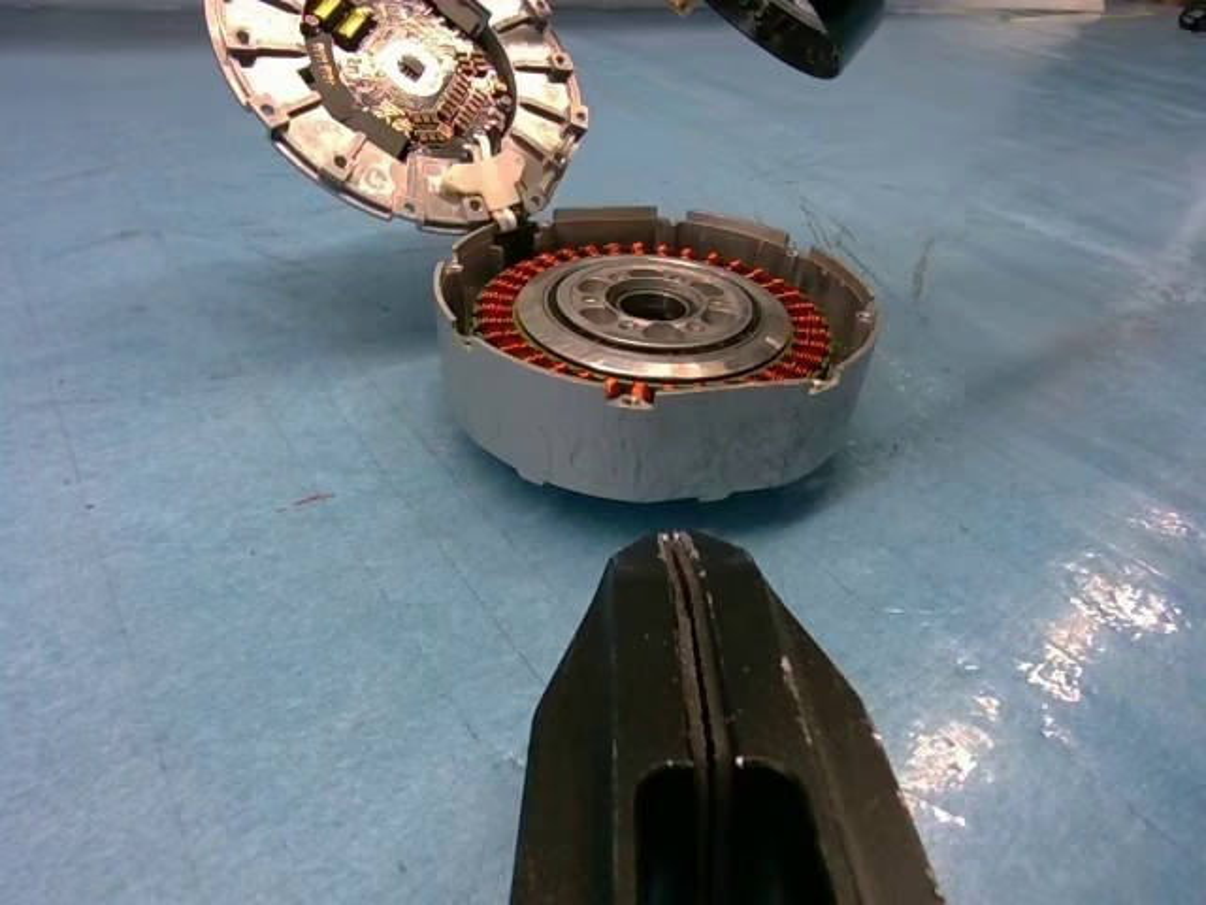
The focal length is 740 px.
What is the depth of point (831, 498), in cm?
16.6
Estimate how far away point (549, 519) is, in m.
0.153
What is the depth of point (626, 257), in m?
0.180
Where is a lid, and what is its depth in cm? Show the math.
Position in the image: (438, 112)
Endpoints: (259, 116), (586, 116)
Size in pixels = 586 - 259 = 327 px
Physical size: about 7.8 cm
Depth = focal length * physical size / size in pixels = 740 * 7.8 / 327 = 17.7 cm
